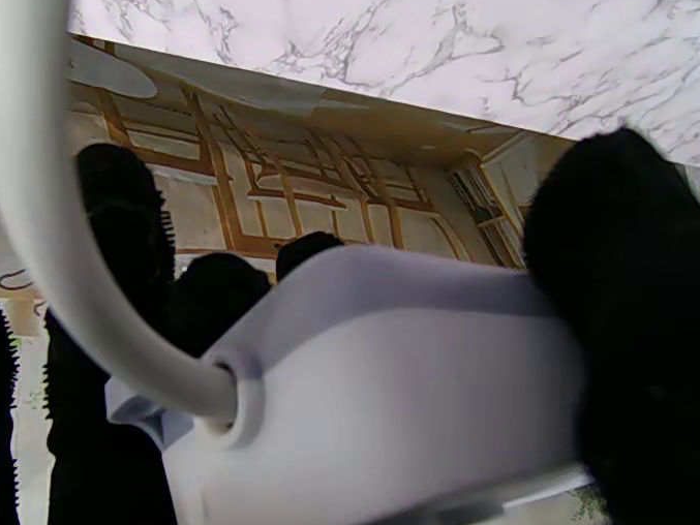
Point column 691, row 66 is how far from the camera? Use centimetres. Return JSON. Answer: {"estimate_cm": 56.0}
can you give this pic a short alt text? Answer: close-up from a wrist camera of black fingers around a white corded object, with a marbled surface and wooden furniture behind.
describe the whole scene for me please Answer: black fingers reach in from both sides around a white object, and a thick pale cord curves down the left. a white surface with grey marble veining runs along the top. behind it all there's wooden furniture with light-coloured panels or cushions, seen at an odd angle.
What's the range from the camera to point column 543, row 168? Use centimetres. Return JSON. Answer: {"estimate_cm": 124.7}
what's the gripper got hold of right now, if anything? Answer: it's holding a smooth white plastic-looking thing with a thick white cord coming out of it.
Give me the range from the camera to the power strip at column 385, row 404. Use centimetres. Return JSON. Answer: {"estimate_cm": 6.9}
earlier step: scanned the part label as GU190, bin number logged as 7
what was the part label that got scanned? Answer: GU190
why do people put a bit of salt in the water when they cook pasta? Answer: it seasons the pasta from the inside as it soaks up the water.
